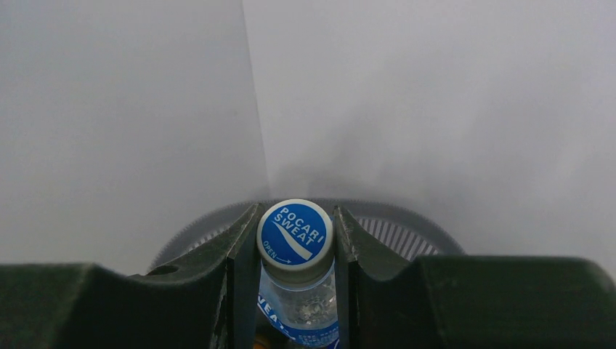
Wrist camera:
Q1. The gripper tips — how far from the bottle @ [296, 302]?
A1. 3.9 centimeters

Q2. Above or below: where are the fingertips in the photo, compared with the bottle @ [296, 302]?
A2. above

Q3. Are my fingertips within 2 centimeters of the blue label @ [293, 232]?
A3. no

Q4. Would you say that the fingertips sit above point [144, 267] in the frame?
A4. yes

